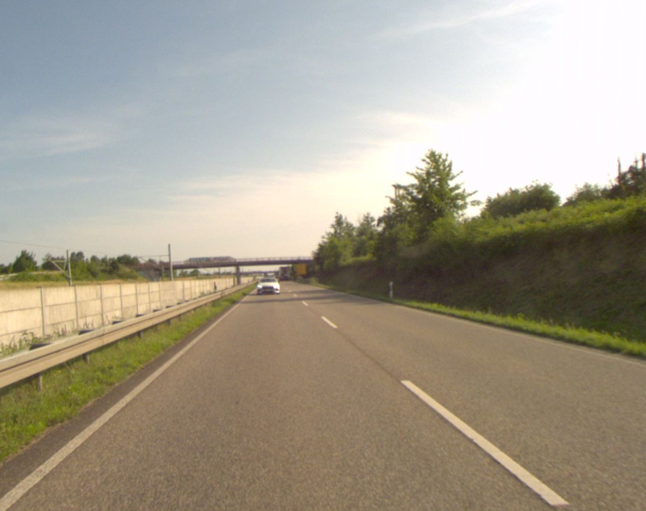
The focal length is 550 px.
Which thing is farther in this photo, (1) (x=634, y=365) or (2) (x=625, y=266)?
(2) (x=625, y=266)

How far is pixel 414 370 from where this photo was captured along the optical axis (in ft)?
29.6

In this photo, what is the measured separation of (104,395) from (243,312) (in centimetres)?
1697

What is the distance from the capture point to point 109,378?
833 centimetres

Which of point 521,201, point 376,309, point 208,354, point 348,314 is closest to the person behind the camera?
point 208,354

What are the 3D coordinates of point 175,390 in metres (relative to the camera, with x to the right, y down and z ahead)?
(-2.26, 2.02, 7.92)

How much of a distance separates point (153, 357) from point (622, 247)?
1535 centimetres

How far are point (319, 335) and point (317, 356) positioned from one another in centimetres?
334

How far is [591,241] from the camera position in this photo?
2134 cm

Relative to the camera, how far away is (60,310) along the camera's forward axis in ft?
94.7

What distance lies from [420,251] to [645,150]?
3179 cm

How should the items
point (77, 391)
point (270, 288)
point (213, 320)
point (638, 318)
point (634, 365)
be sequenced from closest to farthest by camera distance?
1. point (77, 391)
2. point (634, 365)
3. point (638, 318)
4. point (213, 320)
5. point (270, 288)

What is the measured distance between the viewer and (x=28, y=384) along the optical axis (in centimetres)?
618

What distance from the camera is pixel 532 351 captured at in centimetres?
1067

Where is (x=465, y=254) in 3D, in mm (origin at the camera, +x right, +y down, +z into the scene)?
(7285, 59, 30033)

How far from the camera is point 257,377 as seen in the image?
345 inches

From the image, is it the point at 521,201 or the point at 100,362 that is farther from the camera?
the point at 521,201

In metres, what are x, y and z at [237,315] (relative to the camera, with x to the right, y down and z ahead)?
(-3.69, 2.52, 22.24)

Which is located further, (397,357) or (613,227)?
(613,227)

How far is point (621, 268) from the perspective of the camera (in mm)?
17280

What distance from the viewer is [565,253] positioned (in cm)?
2141

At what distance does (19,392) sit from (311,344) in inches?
294

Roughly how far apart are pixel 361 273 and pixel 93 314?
35.2 metres
